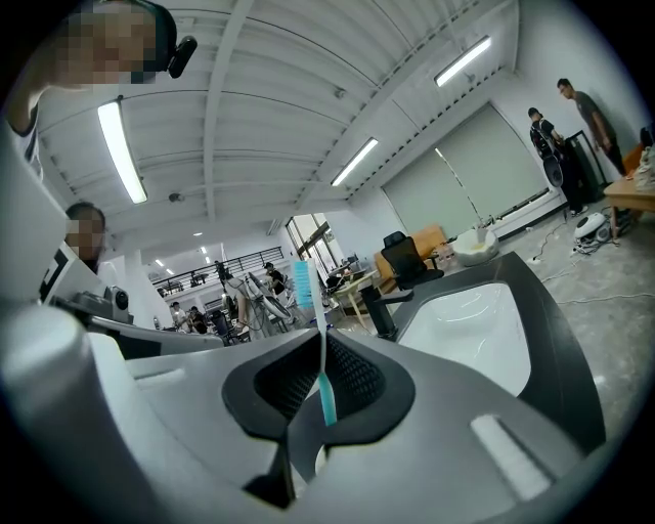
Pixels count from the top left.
**Say the depth of the spot at pixel 362,223.
A. 288 centimetres
B. 816 centimetres
C. 485 centimetres**
C

**What's the distance from my viewpoint to the spot at pixel 340,146?
A. 366 centimetres
B. 571 centimetres
C. 234 centimetres**
C

**How far does the spot at pixel 384,282 lie from the point of view of this shot?
A. 136 centimetres
B. 197 centimetres
C. 286 centimetres
D. 415 centimetres**
D

